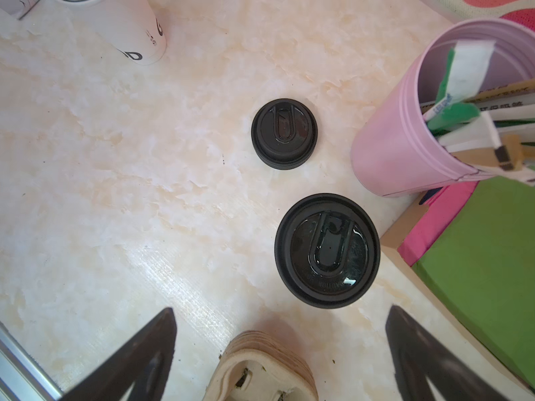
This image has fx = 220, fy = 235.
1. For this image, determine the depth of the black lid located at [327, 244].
roughly 179 millimeters
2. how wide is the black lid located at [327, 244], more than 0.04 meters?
yes
